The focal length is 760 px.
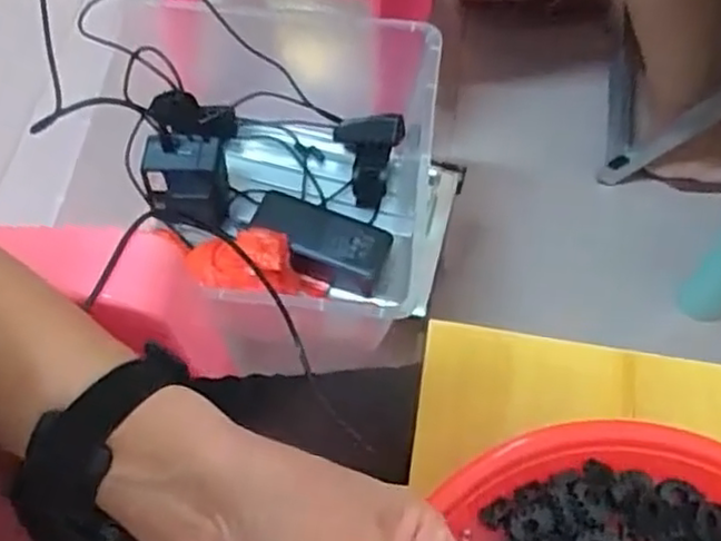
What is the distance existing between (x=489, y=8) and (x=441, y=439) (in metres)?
1.022

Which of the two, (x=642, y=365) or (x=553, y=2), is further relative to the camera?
(x=553, y=2)

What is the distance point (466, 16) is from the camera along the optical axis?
1.278 metres

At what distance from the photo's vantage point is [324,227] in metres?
0.713

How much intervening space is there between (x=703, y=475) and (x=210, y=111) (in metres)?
0.616

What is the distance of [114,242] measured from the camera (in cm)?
42.2

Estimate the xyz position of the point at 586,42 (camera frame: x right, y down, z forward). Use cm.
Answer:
(40.0, -40.2, 134.6)

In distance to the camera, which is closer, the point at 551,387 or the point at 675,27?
the point at 551,387

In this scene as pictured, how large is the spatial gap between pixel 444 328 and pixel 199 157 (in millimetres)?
403

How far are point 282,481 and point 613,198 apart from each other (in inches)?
36.40

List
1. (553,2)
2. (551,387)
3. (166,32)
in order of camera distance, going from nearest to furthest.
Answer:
(551,387)
(166,32)
(553,2)

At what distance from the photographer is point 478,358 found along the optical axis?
402 millimetres

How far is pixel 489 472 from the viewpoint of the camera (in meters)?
0.344

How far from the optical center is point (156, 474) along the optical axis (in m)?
0.268

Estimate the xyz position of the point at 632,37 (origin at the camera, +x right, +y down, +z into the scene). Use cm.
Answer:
(47.5, -40.7, 132.8)

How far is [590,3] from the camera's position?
1.275 meters

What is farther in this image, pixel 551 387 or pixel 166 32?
pixel 166 32

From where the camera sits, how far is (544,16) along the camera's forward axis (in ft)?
4.231

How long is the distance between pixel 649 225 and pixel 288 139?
0.550m

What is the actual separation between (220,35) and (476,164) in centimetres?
49.4

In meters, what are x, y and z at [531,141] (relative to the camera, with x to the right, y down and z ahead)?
(0.245, -0.185, 1.094)

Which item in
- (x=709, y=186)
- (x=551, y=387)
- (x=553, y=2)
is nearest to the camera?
(x=551, y=387)

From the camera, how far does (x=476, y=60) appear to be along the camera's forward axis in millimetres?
1357
